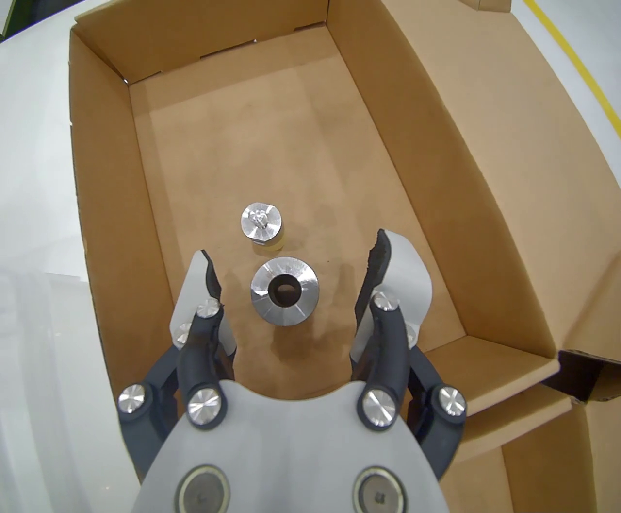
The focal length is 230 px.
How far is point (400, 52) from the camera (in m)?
0.144
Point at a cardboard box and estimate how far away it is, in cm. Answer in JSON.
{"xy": [428, 122], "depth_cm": 14.1}
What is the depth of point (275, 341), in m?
0.169
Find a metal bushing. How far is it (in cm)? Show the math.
Position in the image: (262, 219)
Endpoints: (262, 202), (262, 246)
Size in the image = 246 − 202 = 44 px
Real size ≈ 2.6 cm
Depth = focal length × real size ÷ size in the image = 230 × 2.6 ÷ 44 = 13.6 cm
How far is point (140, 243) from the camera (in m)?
0.163
